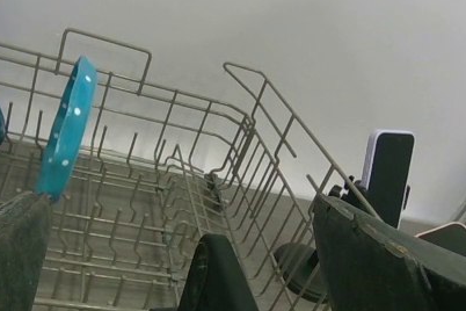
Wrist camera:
left or right of the gripper, the blue plate at (x=67, y=130)?
A: left
B: right
A
How far ahead, along the approach direction, is the blue plate at (x=67, y=130) from the gripper fingers?
A: 147 millimeters
B: 238 millimeters
C: 90 millimeters
D: 56 millimeters
B
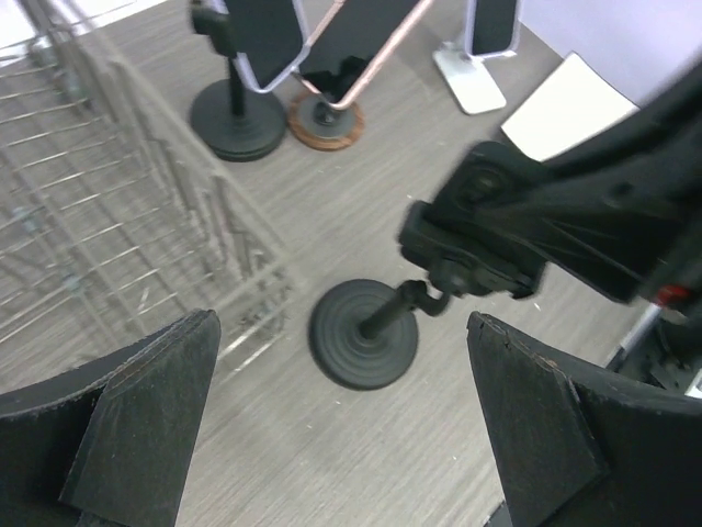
left or right of the gripper, the black stand at (x=242, y=134)?
A: left
B: right
A
How far ahead, along the approach direction, is the black stand at (x=242, y=134) from the gripper fingers?
A: 342 millimeters
B: 177 millimeters
A
